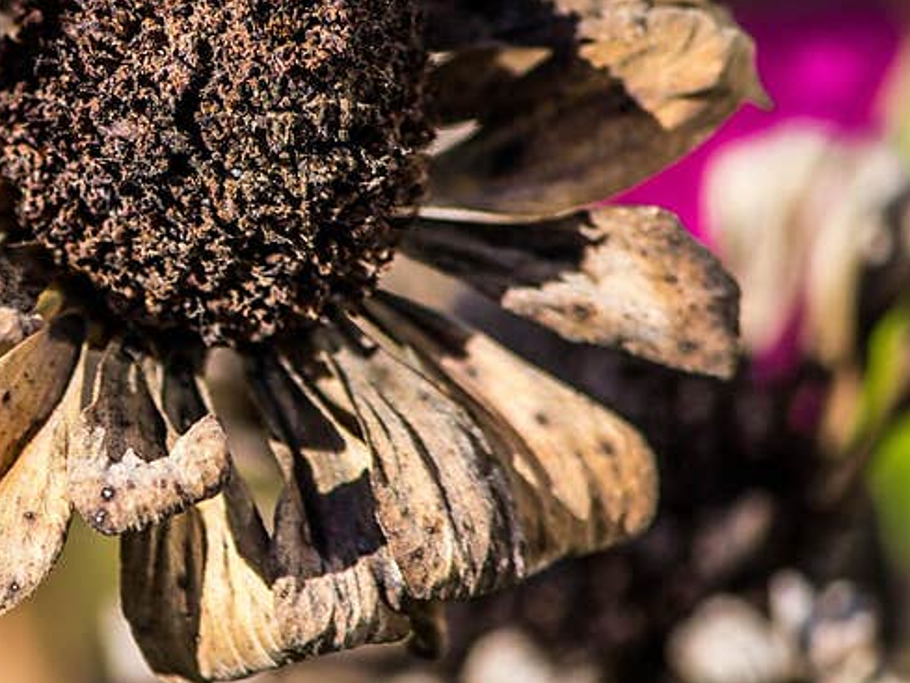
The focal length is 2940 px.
Prompt: Which is farther out, the brown spotted petal at (579, 67) or the spot at pixel (771, 559)?
Response: It would be the spot at pixel (771, 559).

Prompt: In three-dimensional space, how far apart are the dark brown flower center at (216, 108) and the brown spotted petal at (579, 67), in metres?
Response: Around 0.019 m, point to point.

Prompt: Let me know the depth of the dark brown flower center at (216, 108). I need it in metres.
Response: Approximately 0.129 m.

